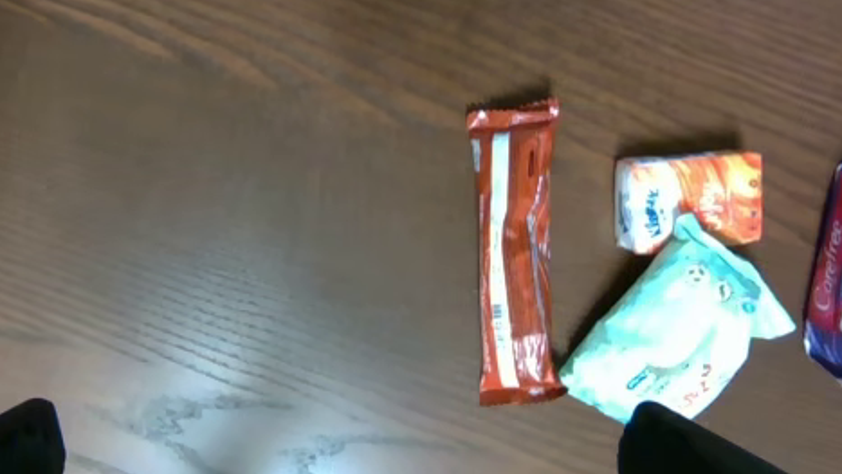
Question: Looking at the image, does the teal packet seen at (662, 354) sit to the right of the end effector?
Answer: Yes

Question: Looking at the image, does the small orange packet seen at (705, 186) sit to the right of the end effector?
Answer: Yes

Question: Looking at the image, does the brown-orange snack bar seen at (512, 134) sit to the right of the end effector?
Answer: Yes

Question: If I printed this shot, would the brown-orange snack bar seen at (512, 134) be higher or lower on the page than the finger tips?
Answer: Higher

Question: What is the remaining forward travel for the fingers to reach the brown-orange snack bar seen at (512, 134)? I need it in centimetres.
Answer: About 25.5 centimetres

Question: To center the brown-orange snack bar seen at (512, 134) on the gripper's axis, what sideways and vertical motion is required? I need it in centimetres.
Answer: Right: 10.0 centimetres / down: 2.8 centimetres

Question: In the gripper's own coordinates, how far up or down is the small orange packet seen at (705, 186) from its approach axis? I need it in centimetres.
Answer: Down: 5.1 centimetres

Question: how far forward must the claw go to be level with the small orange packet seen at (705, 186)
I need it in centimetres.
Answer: About 23.3 centimetres

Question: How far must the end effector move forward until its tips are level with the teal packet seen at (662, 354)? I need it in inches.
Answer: About 7.6 inches

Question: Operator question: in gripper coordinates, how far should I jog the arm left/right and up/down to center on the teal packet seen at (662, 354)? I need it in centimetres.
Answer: Right: 18.2 centimetres / down: 13.6 centimetres

